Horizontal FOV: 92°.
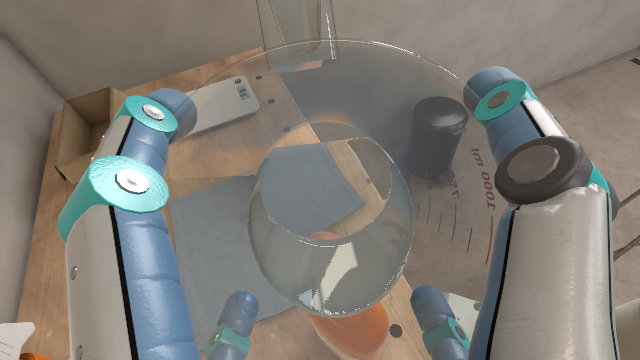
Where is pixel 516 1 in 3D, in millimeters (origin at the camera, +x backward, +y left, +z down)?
(-1404, -895, -813)

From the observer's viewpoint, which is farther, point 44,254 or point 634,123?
point 634,123

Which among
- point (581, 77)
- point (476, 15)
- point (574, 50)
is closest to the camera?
point (476, 15)

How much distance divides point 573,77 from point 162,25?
95.67 inches

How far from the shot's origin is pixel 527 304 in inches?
1.69

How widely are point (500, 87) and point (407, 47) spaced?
1416 millimetres

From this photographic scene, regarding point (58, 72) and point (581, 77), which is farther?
point (581, 77)

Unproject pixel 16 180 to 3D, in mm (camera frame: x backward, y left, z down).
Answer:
(-644, 634, 1)

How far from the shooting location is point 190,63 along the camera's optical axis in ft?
3.36

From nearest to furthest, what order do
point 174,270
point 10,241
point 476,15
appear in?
1. point 174,270
2. point 10,241
3. point 476,15

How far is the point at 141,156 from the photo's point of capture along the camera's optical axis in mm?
66

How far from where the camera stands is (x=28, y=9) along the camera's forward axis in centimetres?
77.3

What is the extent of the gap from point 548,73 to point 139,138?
2479mm

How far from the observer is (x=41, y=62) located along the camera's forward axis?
861 mm

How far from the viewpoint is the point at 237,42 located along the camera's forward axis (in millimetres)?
1037

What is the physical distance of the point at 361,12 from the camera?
3.735ft

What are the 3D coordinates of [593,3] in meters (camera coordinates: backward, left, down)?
(-1.630, -1.446, -0.933)

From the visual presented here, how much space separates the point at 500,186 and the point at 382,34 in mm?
1339

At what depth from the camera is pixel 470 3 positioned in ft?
4.29

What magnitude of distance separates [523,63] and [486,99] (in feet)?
6.95

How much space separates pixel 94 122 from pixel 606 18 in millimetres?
2556

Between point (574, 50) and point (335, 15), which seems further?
point (574, 50)

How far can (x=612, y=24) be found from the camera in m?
1.84
